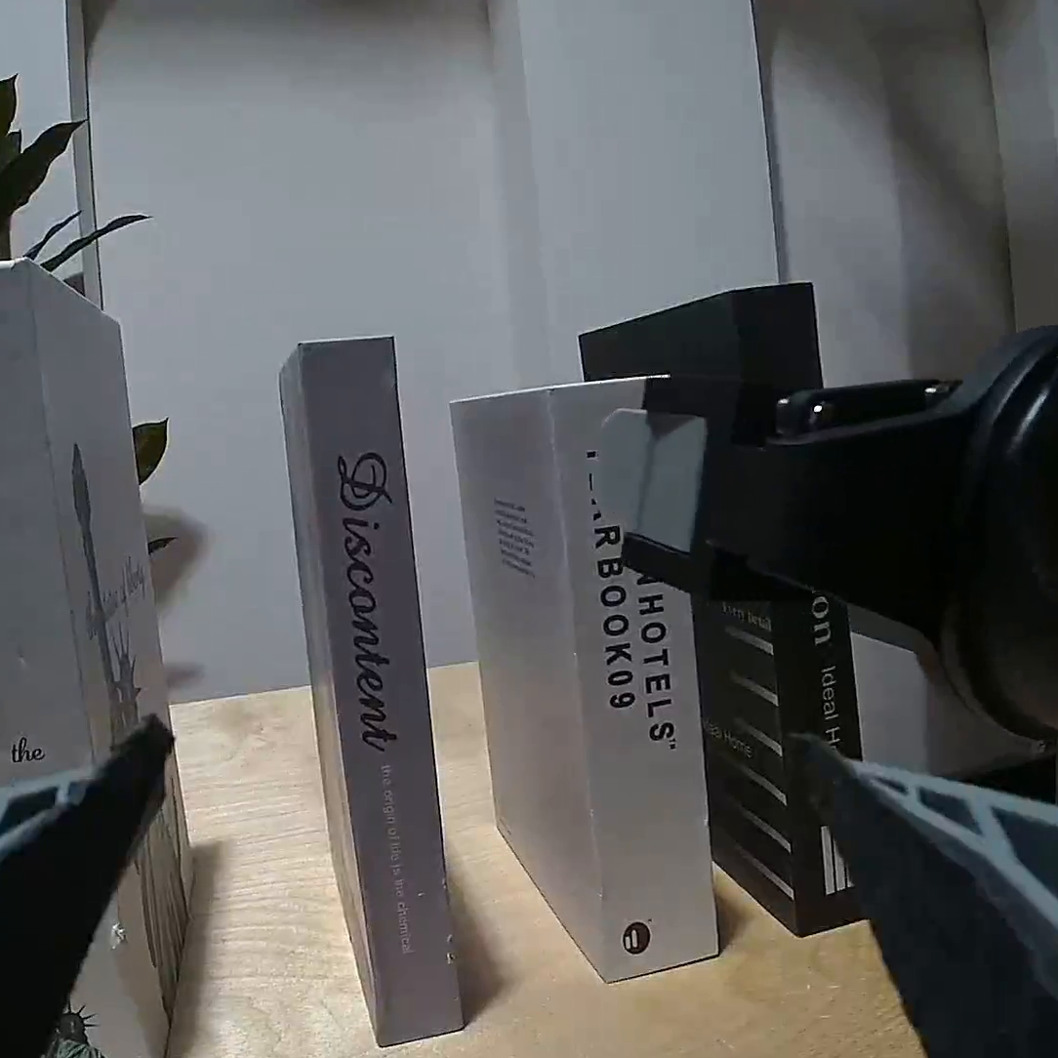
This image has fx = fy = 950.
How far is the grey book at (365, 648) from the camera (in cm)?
32.2
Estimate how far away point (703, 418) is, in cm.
17.1
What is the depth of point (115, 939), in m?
0.289
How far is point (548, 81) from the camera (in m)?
1.720
